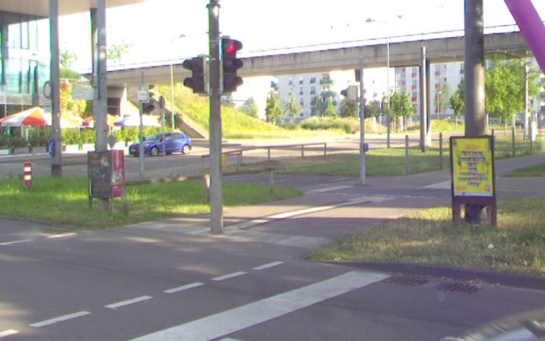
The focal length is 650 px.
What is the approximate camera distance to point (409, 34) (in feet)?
145

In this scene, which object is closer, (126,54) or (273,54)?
(273,54)

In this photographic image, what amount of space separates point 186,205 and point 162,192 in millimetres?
2394

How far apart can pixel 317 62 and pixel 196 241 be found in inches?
1596

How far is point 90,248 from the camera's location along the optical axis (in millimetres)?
9661

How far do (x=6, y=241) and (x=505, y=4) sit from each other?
49.9 ft

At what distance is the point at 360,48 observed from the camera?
46.7m

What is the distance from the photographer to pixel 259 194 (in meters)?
15.6

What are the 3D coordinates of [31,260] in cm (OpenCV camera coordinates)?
(-295, 107, 864)

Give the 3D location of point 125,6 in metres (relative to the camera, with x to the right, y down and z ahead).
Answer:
(-10.97, -12.00, 50.70)

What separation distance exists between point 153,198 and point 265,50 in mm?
39095

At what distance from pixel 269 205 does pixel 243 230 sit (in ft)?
11.1

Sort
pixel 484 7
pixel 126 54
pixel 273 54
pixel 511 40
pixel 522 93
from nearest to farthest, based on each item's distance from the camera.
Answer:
pixel 484 7 < pixel 511 40 < pixel 273 54 < pixel 522 93 < pixel 126 54

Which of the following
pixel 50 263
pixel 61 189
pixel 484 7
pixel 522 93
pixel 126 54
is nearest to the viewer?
pixel 50 263

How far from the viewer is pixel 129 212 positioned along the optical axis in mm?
12750

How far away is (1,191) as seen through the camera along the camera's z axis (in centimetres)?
1734

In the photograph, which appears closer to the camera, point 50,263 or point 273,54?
point 50,263

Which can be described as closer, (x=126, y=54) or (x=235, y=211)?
(x=235, y=211)

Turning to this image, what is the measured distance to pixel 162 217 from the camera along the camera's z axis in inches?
495

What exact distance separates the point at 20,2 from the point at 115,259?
46394mm

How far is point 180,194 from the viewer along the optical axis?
16.0m

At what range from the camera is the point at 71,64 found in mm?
82867

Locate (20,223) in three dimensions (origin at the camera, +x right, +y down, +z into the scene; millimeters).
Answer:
(-4366, 867, 12202)
